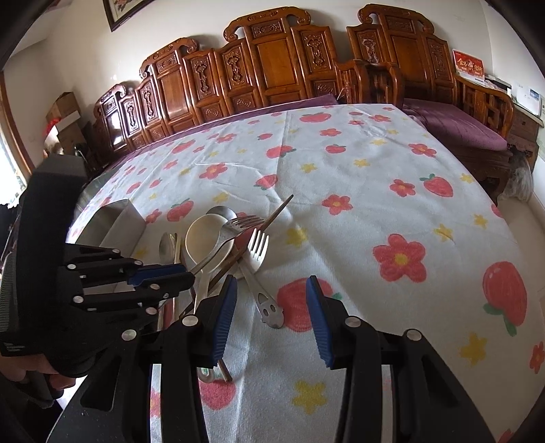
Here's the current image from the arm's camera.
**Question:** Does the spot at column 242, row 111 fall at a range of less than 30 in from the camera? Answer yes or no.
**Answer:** No

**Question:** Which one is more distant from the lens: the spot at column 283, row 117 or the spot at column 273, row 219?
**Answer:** spot at column 283, row 117

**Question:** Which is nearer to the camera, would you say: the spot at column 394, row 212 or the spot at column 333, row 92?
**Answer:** spot at column 394, row 212

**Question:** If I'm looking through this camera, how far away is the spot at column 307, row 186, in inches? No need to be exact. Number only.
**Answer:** 11

